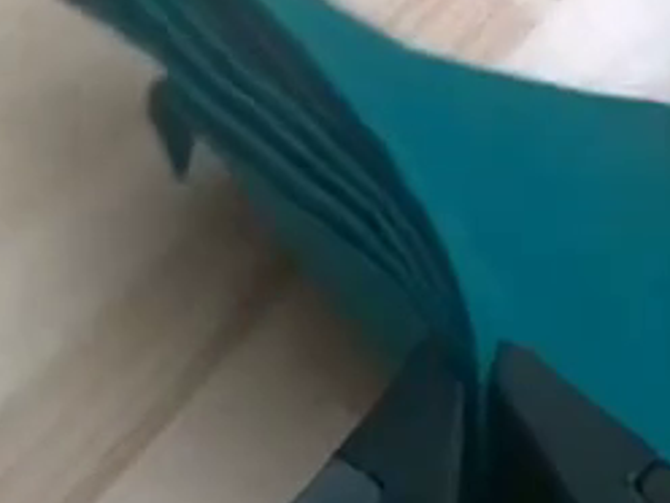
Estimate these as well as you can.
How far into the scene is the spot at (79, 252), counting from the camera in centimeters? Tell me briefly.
Somewhere near 18.0 cm.
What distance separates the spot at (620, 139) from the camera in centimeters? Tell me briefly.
24.9 cm.
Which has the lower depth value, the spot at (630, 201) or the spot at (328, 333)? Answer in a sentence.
The closer one is the spot at (328, 333).
